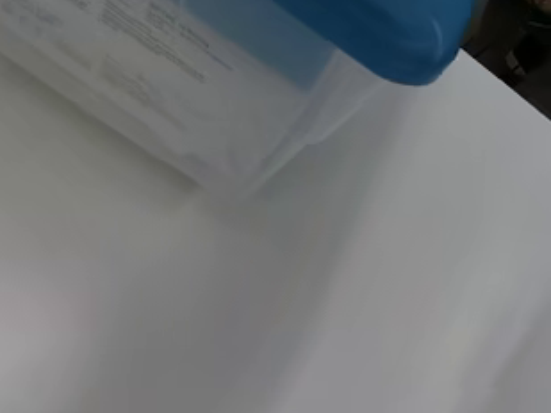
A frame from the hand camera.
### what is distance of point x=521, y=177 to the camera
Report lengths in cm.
around 53.5 cm

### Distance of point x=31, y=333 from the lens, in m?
around 0.293 m

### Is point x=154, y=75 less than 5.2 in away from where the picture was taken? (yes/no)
no

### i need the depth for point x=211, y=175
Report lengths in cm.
around 33.4 cm

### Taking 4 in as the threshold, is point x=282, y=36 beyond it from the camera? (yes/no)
yes

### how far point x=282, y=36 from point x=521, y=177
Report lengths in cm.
around 39.1 cm

